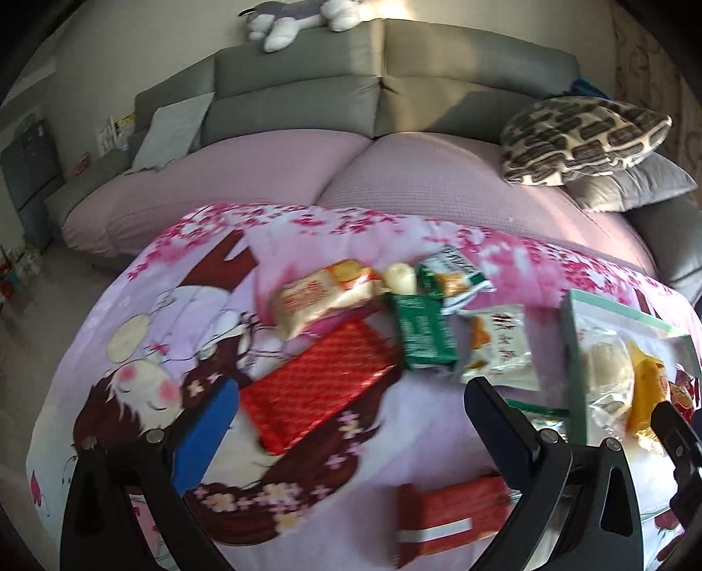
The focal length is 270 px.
Question: i need the depth for the orange-cream packet @ (324, 299)
Give it in mm. Roughly is fine. Number only.
Answer: 212

Question: farther from camera: the green-white packet @ (452, 274) than the white packet @ (500, 346)? (Y/N)
Answer: Y

Question: Give me the direct distance from the red patterned packet @ (316, 387) to the red bar @ (452, 518). Give it in mm. Roughly is fine. Number only.
Answer: 130

Question: What's the 3D distance the small pale round snack @ (402, 279) to pixel (385, 379) in mm? Roughly is fine. Number only.
Answer: 86

Question: Camera distance of pixel (231, 197) in mm? Roughly is fine. Number only.
Answer: 470

Question: Can you estimate how far the green-white packet @ (452, 274) is from the white packet @ (500, 346) in mm? Roughly is fine. Number only.
Answer: 81

Question: What is the depth value of pixel (385, 379) in mm? Roughly is fine. Number only.
Answer: 198

